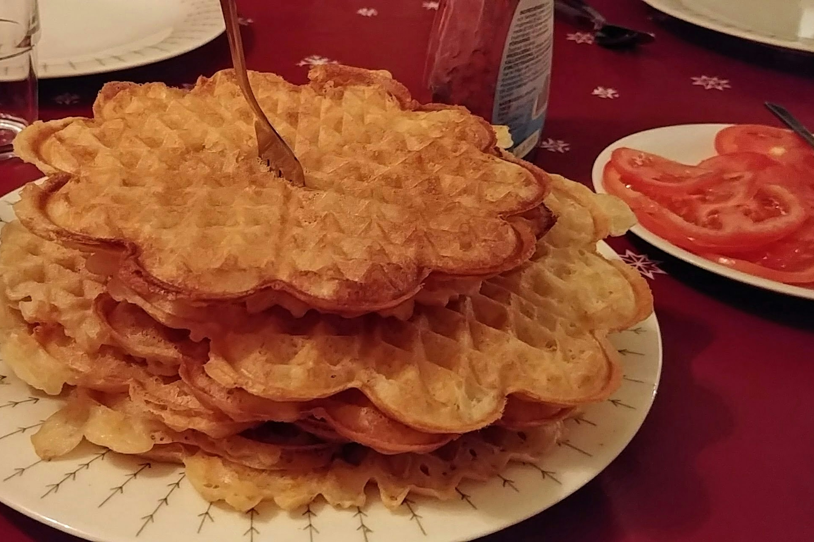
What is the distance between the golden brown waffle near column 276, row 227 and the stack of waffle near column 305, row 288, measured point to point? [meters] Reply in plain English. Answer: ~0.039 m
How long is the golden brown waffle near column 276, row 227? [meters] Reply in plain English. Answer: About 0.174 m.
